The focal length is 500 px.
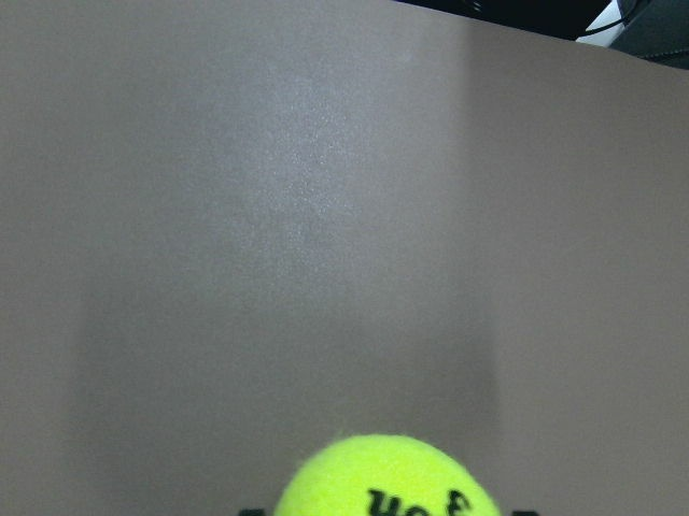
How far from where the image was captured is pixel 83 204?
18.6 cm

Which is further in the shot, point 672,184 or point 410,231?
point 672,184

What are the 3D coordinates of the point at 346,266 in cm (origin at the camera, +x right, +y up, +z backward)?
(0.1, -0.4, -20.1)

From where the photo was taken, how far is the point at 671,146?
0.848ft

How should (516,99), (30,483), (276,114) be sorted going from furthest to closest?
(516,99)
(276,114)
(30,483)

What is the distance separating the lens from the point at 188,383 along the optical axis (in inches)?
6.95

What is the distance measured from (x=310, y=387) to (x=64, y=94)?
15.1 cm

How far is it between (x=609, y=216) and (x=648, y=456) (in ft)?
0.352

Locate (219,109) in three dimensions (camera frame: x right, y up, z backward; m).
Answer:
(-0.053, 0.062, -0.209)

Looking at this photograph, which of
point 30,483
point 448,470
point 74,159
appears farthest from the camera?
point 74,159

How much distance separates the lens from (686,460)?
8.23 inches

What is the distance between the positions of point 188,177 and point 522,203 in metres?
0.147

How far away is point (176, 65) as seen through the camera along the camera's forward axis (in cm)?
21.1

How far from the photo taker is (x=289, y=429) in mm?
179

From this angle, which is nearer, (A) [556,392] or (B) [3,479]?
(B) [3,479]

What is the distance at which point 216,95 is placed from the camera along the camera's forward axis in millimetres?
211

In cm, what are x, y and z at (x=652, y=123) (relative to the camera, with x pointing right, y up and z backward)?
(16.2, 7.0, -26.0)

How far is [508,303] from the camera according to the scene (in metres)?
0.212

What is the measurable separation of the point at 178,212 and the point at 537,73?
0.190 metres

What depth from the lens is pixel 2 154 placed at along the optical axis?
7.30 inches

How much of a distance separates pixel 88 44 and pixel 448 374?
7.87 inches

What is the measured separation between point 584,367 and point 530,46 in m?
0.163
